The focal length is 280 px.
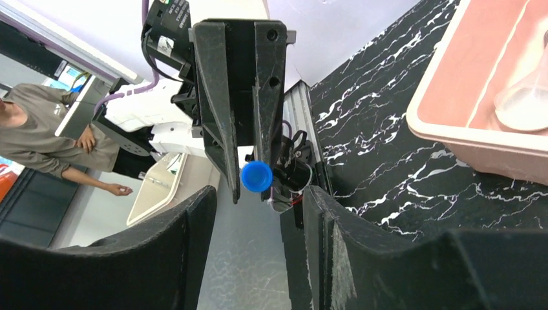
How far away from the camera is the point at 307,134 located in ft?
2.16

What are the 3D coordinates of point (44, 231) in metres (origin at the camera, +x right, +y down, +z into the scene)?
(-1.523, 0.488, 1.833)

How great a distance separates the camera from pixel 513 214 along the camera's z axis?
0.32 metres

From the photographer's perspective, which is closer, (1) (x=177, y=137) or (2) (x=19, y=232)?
(1) (x=177, y=137)

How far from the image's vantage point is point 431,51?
1.643ft

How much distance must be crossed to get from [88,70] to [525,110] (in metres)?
0.83

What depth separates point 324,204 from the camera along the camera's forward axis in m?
0.11

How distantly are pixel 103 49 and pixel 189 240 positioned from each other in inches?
29.11

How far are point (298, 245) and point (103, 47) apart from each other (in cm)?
63.8

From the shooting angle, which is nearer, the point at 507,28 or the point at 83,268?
the point at 83,268

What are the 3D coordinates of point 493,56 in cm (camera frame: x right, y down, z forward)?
(28.2, -13.1, 35.7)

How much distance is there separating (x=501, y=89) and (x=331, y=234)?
40.7 cm

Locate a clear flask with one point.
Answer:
(523, 97)

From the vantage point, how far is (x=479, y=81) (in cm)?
35.0

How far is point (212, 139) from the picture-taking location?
0.762 ft

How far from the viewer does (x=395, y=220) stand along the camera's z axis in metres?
0.41

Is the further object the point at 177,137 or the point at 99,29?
the point at 99,29

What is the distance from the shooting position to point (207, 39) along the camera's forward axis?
0.618 feet
